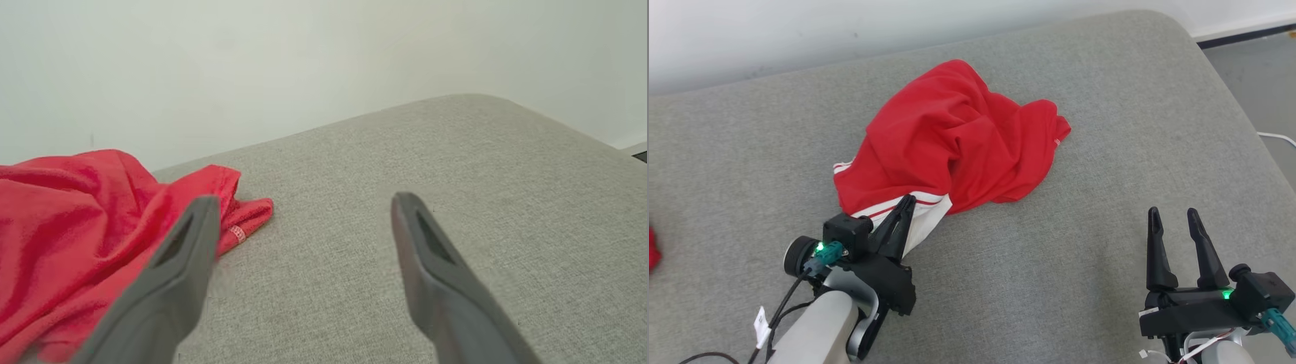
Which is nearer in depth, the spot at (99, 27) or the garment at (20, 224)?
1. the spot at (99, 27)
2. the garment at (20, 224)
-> 2
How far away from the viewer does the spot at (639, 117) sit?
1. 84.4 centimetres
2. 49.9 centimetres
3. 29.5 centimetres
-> 1
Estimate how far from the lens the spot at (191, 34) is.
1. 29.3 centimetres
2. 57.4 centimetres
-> 2
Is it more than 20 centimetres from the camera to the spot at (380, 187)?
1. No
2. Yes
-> 2
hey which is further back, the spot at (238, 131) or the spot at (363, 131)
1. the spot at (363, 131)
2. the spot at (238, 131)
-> 2
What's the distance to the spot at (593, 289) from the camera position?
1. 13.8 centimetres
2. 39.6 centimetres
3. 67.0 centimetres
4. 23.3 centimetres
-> 4
